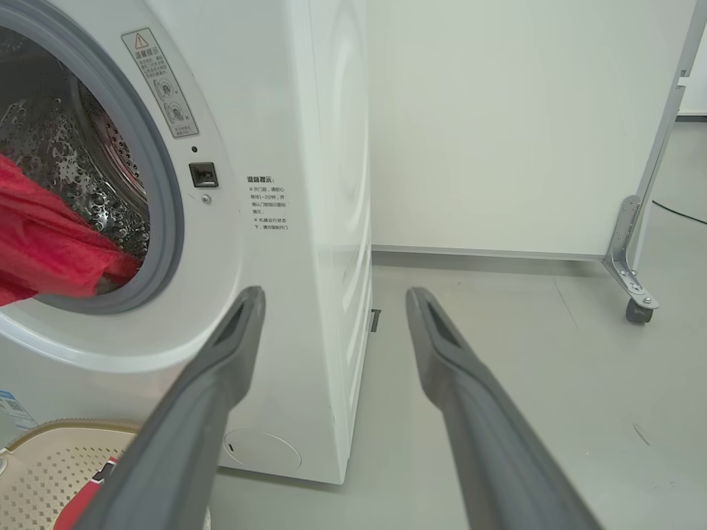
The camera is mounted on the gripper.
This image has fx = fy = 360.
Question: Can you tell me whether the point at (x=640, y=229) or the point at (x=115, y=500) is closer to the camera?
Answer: point at (x=115, y=500)

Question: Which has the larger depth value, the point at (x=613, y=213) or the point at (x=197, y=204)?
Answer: point at (x=613, y=213)

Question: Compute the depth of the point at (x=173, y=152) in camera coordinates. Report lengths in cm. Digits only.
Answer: 30.0

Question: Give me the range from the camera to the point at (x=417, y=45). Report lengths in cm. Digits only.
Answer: 77.1

